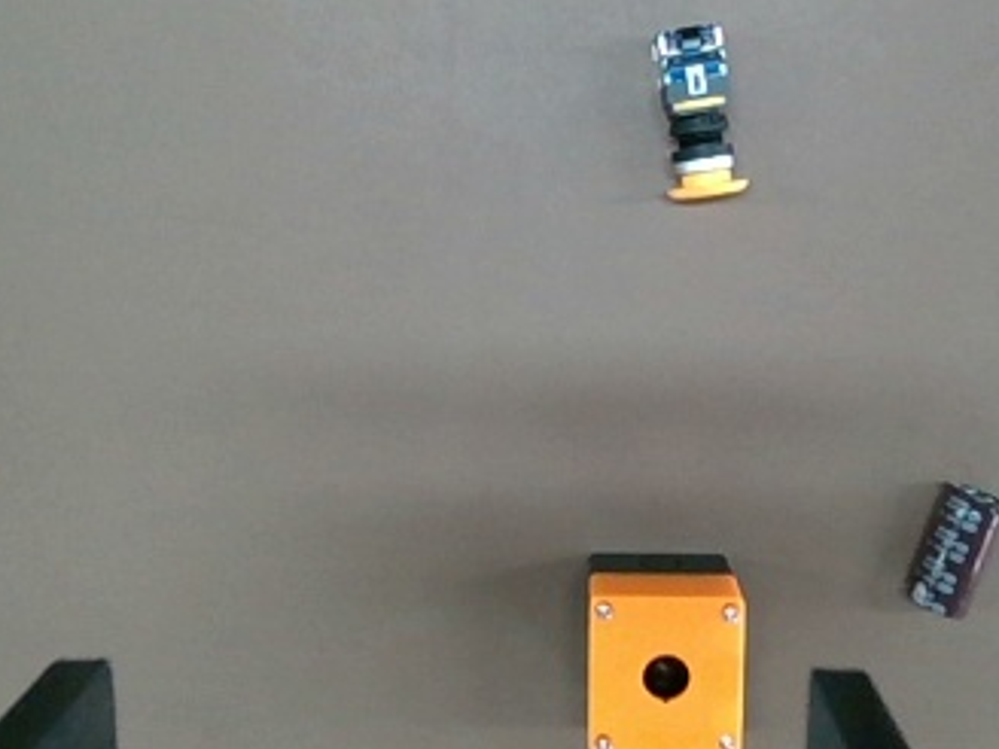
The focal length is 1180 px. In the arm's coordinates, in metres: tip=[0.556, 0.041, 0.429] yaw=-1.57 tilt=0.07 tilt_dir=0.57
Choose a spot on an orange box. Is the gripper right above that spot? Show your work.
Orange box: pixel (668, 613)
Going straight down, the gripper lands at: (552, 336)
Gap right in the picture ≈ 0.055 m
Gap up in the picture ≈ -0.124 m
Picture right, in the arm's axes = (cos(yaw), sin(yaw)) = (cos(-1.57), sin(-1.57)) = (0.001, -1.000)
Picture up, in the arm's axes = (-sin(yaw), cos(yaw)) = (1.000, 0.001)
Move = gap right × picture right + gap up × picture up = 0.055 × (0.001, -1.000) + (-0.124) × (1.000, 0.001) = (-0.124, -0.055) m
Target = tip + move = (0.556, 0.041) + (-0.124, -0.055) = (0.432, -0.014) m
Length of the move = √((-0.124)² + (-0.055)²) = 0.136 m
Lined up (within 0.02 m)? 0.136 ≥ 0.02, so no
